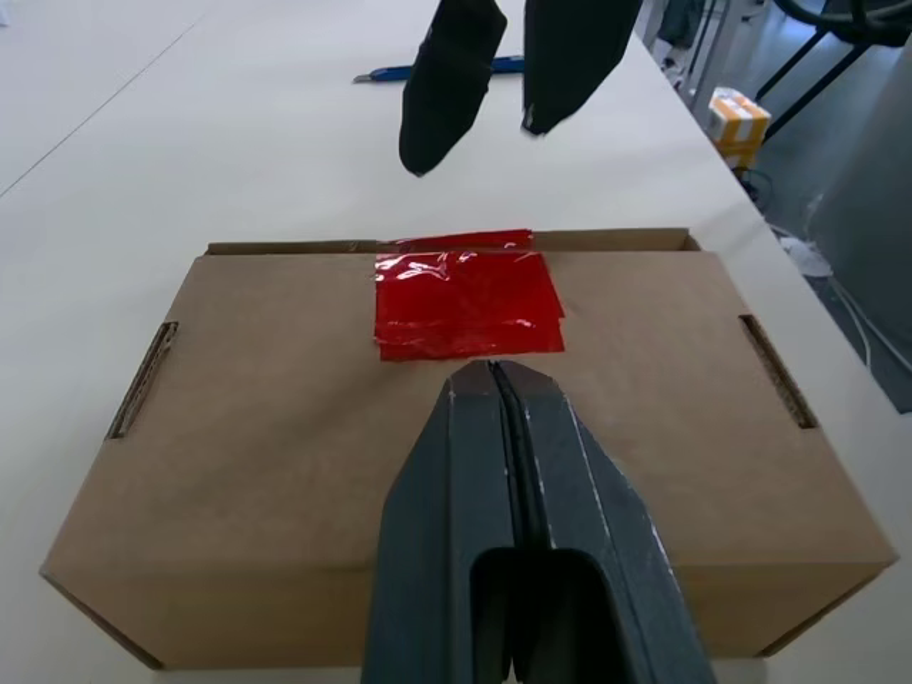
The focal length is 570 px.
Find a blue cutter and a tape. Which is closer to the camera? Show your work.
Blue cutter: pixel (382, 74), depth ≈ 38.6 cm
Tape: pixel (468, 304), depth ≈ 13.3 cm
Comparison: 13.3 < 38.6
Answer: tape
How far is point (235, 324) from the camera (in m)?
0.131
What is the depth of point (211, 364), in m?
0.122
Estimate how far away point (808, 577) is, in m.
0.093
